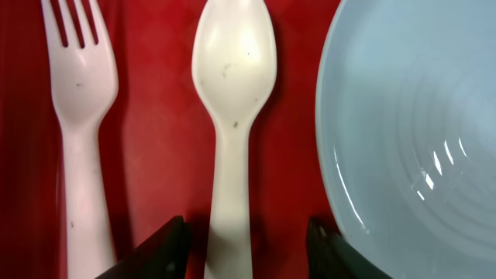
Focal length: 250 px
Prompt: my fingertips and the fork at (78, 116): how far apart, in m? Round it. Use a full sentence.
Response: From the fingertips, the distance to the fork at (78, 116) comes to 0.08 metres.

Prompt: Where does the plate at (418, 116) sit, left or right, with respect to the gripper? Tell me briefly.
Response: The plate at (418, 116) lies to the gripper's right.

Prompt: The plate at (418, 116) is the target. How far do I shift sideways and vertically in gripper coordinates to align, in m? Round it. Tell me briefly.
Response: It's 0.08 metres to the right and 0.03 metres up.

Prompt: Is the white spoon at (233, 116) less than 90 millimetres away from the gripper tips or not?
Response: yes

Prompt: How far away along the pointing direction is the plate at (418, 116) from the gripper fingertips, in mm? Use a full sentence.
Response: Counting only the direction the gripper points, the plate at (418, 116) is ahead of the jaw tips by 34 millimetres.

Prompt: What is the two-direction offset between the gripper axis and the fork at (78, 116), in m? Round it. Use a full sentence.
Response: The gripper should go 0.06 metres to the left and 0.04 metres up.

